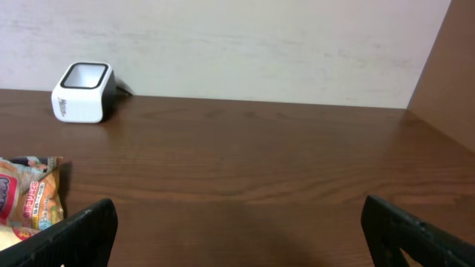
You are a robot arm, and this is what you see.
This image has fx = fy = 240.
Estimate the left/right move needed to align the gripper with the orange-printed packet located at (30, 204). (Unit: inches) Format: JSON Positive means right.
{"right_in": -8.7}

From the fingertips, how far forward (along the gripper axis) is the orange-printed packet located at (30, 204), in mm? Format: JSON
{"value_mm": 127}

